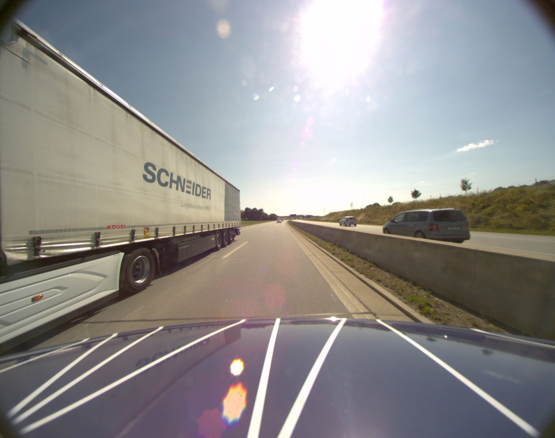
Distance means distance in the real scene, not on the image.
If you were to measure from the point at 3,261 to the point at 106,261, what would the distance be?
2.20m

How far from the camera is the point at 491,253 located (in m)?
5.73

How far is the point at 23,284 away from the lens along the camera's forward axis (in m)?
2.60

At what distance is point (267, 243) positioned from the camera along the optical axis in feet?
44.0

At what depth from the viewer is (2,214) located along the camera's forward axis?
2.29 metres

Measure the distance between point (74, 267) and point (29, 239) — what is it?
1.66m

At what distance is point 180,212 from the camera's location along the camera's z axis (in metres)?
6.17

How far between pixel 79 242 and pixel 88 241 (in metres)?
0.11

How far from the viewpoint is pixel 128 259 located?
417cm

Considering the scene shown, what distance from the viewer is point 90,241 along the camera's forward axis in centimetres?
321

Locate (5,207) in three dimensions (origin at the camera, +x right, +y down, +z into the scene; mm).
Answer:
(-3237, -162, 2309)

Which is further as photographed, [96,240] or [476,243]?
[476,243]

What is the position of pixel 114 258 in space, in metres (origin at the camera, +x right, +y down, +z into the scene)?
(-3.53, 0.79, 4.18)

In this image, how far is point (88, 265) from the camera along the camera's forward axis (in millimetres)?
3873

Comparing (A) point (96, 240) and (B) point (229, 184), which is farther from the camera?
(B) point (229, 184)

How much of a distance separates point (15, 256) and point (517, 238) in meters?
9.85

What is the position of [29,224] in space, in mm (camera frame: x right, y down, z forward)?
(-3099, 35, 2421)

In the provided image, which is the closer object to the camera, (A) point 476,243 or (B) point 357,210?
(A) point 476,243

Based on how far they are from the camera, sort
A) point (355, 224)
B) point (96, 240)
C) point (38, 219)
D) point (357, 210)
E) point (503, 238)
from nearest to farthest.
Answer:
1. point (38, 219)
2. point (96, 240)
3. point (503, 238)
4. point (355, 224)
5. point (357, 210)

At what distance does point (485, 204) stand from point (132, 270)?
3003cm

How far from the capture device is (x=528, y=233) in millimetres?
4995

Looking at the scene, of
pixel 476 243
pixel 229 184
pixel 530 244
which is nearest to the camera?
pixel 530 244

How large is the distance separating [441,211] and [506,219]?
73.7 feet
